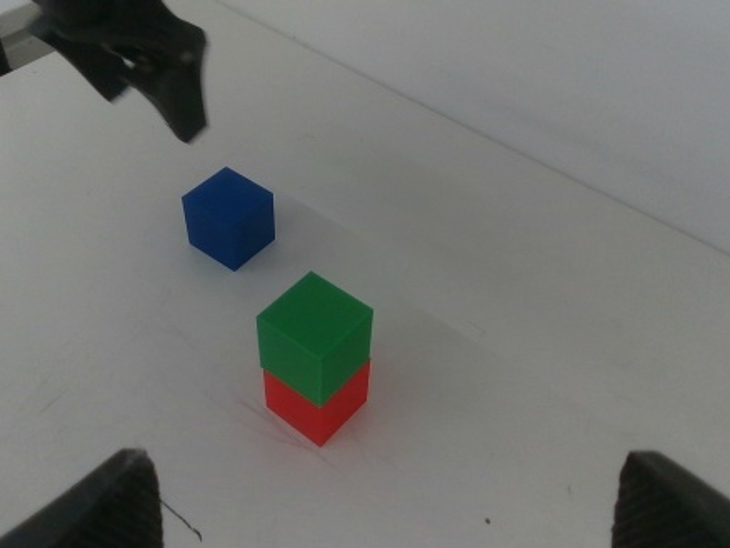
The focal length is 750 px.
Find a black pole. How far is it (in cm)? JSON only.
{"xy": [2, 72], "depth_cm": 82.5}
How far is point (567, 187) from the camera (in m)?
0.706
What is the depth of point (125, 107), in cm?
74.2
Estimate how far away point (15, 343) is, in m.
0.545
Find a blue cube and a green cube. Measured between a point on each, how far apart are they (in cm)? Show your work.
Blue cube: pixel (227, 205), depth: about 57.9 cm
Green cube: pixel (315, 323), depth: about 44.6 cm
Gap across the image: about 11.4 cm
Depth gap = 57.9 - 44.6 = 13.3 cm
Total distance = sqrt(gap across the image^2 + depth gap^2) = sqrt(11.4^2 + 13.3^2) = 17.5 cm
